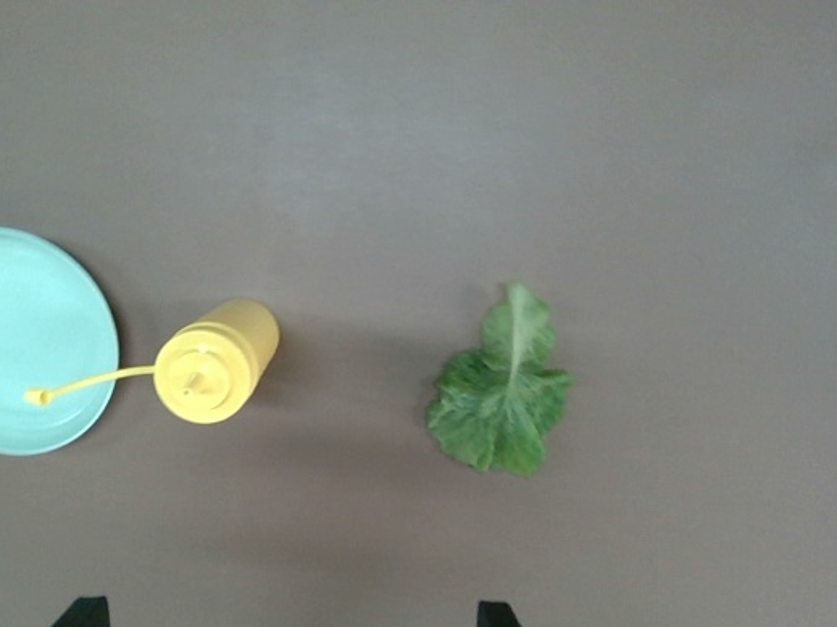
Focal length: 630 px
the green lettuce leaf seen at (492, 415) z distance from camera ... 21.5 inches
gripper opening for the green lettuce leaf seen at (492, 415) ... 4.2 inches
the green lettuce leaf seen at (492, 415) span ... 6.2 inches
